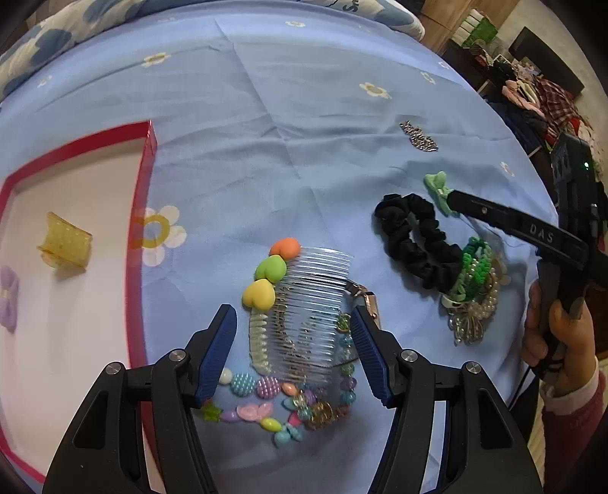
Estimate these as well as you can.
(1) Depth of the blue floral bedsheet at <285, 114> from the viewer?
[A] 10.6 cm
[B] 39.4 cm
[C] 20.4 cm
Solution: [C] 20.4 cm
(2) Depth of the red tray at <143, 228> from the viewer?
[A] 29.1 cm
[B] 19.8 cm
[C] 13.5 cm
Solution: [C] 13.5 cm
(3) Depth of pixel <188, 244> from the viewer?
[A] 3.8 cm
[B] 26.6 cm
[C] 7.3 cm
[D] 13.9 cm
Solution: [D] 13.9 cm
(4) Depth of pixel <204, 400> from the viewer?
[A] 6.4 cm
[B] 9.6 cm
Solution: [A] 6.4 cm
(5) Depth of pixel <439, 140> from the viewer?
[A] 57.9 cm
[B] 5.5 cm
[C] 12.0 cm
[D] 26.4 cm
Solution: [D] 26.4 cm
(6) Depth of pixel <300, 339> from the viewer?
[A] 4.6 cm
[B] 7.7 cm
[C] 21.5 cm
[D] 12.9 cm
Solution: [D] 12.9 cm
